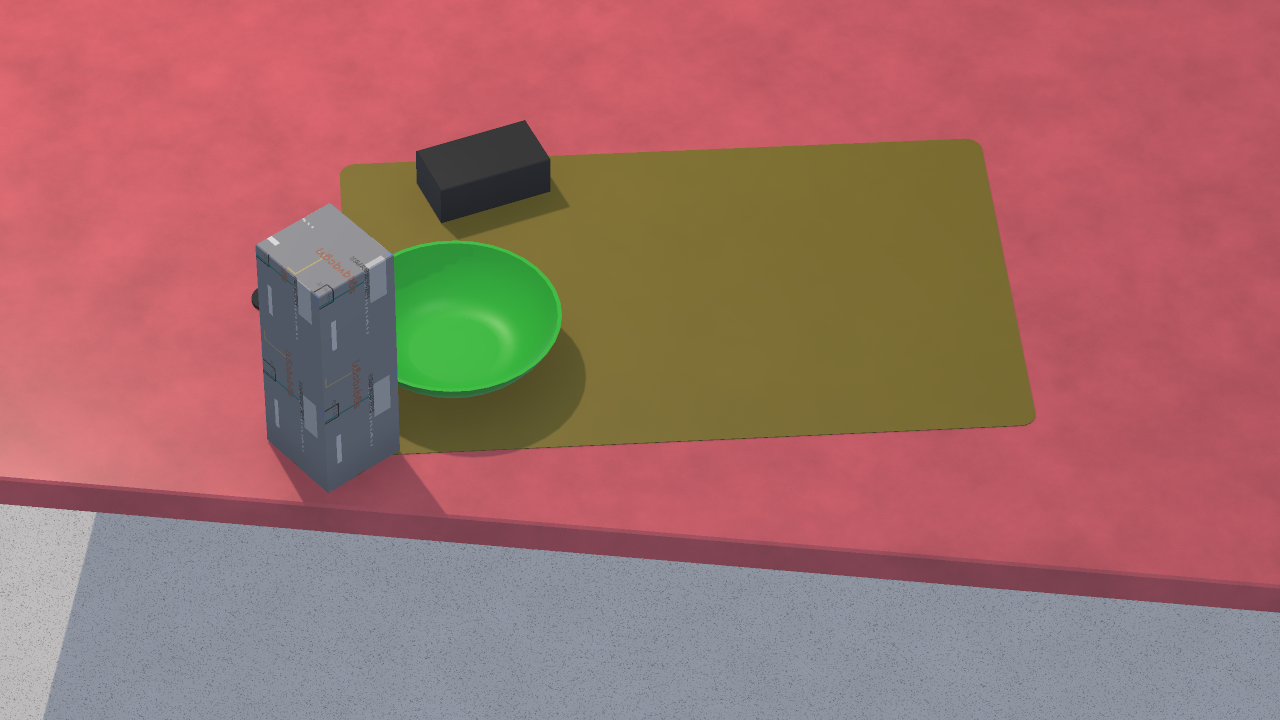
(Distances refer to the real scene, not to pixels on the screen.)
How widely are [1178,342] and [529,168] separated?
1.680 ft

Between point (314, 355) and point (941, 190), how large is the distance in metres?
0.582

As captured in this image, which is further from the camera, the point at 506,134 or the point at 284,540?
the point at 284,540

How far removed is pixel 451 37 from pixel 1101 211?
544 mm

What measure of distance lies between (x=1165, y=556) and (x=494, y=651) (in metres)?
0.971

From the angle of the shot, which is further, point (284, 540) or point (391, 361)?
point (284, 540)

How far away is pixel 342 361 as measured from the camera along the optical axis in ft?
10.136

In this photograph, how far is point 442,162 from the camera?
3370 millimetres

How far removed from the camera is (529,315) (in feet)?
10.754

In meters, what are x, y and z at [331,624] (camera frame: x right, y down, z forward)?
(-0.279, 0.239, 3.978)

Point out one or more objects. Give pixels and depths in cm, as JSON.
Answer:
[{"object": "bowl", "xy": [470, 318], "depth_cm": 329.3}]

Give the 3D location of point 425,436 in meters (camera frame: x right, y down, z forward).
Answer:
(-0.157, 0.056, 3.210)

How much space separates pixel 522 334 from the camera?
3.274 m

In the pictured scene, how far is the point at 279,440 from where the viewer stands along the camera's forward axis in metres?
3.189

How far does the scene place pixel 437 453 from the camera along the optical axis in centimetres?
319.9

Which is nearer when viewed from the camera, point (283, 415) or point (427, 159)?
point (283, 415)

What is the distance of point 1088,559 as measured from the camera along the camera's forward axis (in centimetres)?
313.6

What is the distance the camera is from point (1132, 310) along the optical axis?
3.318m
